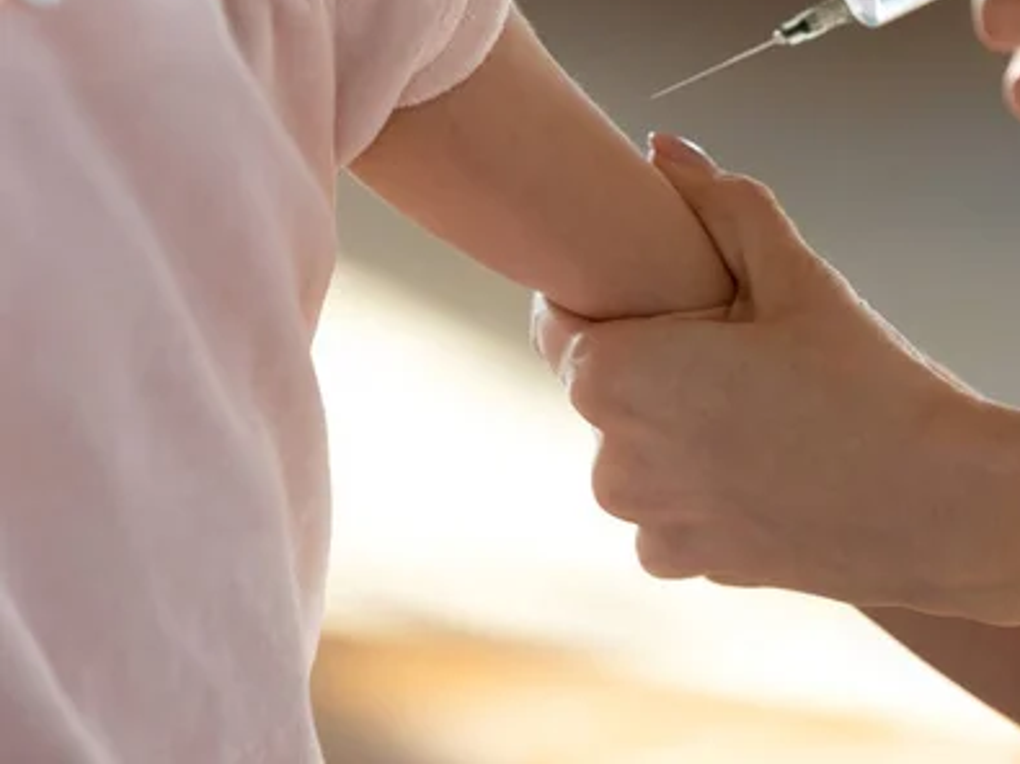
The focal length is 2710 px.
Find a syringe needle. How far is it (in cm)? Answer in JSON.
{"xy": [719, 68], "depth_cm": 69.4}
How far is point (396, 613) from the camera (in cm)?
92.0
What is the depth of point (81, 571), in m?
0.48
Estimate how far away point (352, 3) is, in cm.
54.0
